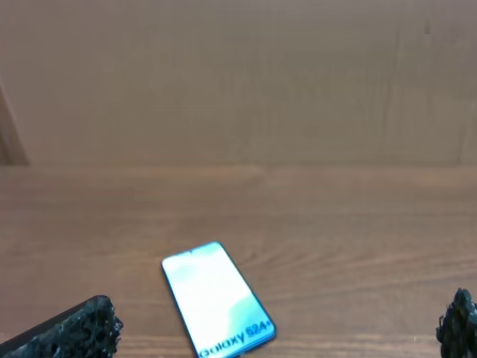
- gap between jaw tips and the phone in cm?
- My estimate: 26.0 cm.
